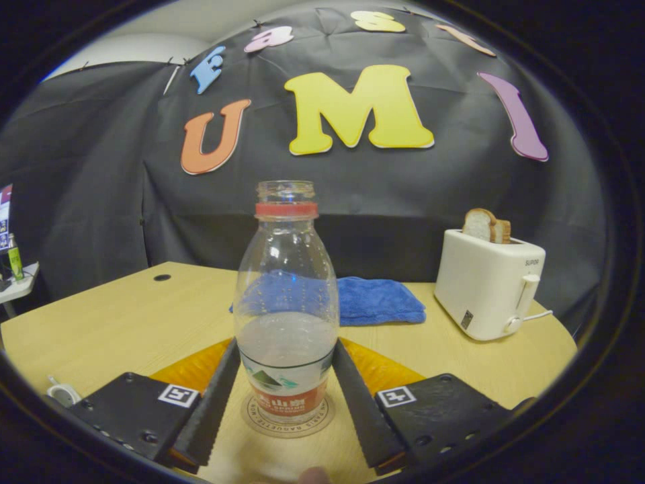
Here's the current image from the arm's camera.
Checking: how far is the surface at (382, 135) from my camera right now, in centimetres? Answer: 43.6 centimetres
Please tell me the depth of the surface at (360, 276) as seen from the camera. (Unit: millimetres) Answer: 536 millimetres
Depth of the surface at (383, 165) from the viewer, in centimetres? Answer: 45.2 centimetres
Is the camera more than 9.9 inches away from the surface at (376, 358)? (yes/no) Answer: no
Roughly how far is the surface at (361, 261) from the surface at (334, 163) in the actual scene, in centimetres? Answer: 27.9 centimetres
